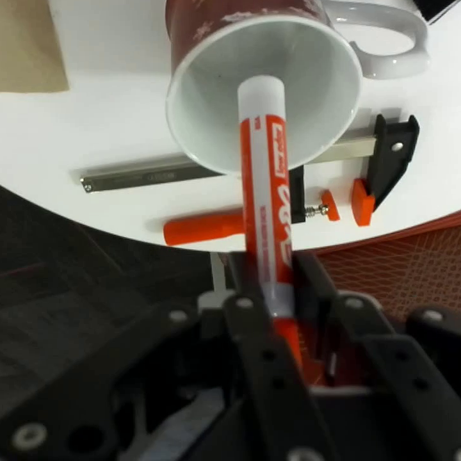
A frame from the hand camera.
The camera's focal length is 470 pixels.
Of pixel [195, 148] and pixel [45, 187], pixel [45, 187] is lower.
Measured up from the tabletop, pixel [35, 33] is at 0.0 cm.
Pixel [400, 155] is 2.0 cm above the tabletop.
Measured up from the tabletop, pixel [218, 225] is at 1.6 cm.
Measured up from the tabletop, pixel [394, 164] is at 1.9 cm.
